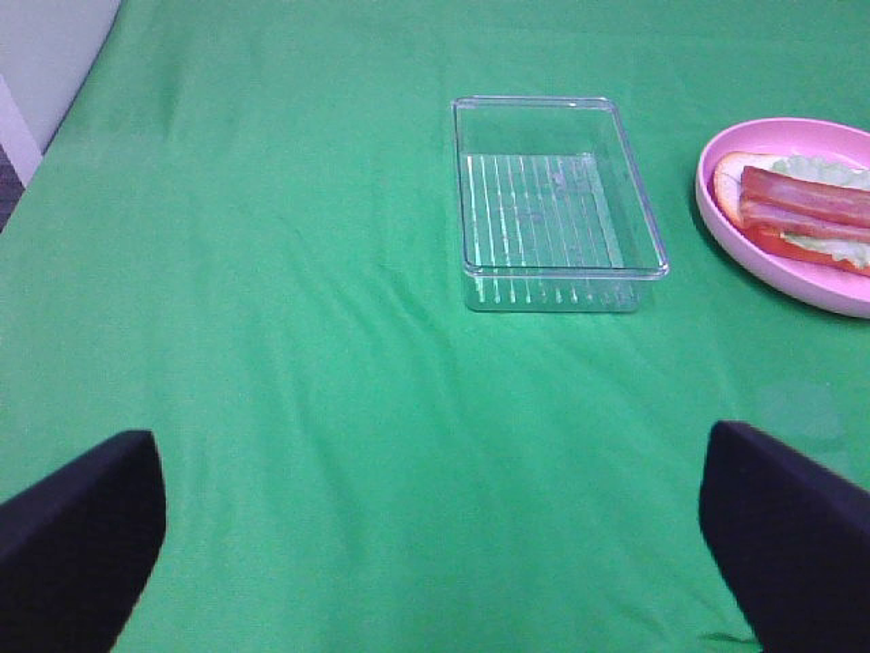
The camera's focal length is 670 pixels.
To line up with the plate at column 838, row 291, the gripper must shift right.
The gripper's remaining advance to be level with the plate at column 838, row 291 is 32.1 cm.
